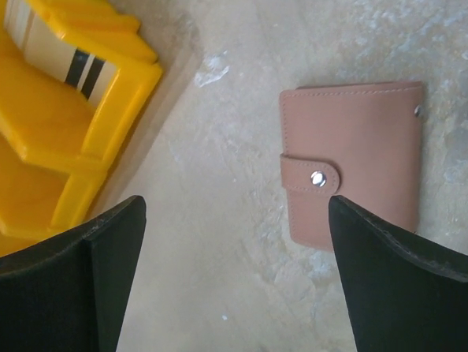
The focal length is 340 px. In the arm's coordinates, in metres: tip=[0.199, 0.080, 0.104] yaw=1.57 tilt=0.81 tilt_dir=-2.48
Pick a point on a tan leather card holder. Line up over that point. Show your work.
Tan leather card holder: at (351, 156)
Where the gripper would land: (303, 163)
Error right in the image ≈ 0.027 m
Error up in the image ≈ 0.007 m
Image right, in the arm's axes = (cos(yaw), sin(yaw)) = (cos(1.57), sin(1.57)) = (0.001, 1.000)
Image up, in the arm's axes = (-sin(yaw), cos(yaw)) = (-1.000, 0.001)
Move = error right × image right + error up × image up = 0.027 × (0.001, 1.000) + 0.007 × (-1.000, 0.001) = (-0.007, 0.027) m
Goal = tip + move = (0.199, 0.080) + (-0.007, 0.027) = (0.192, 0.107) m
Distance to move = √((-0.007)² + 0.027²) = 0.028 m
Already lined up (within 0.02 m)? 0.028 ≥ 0.02, so no
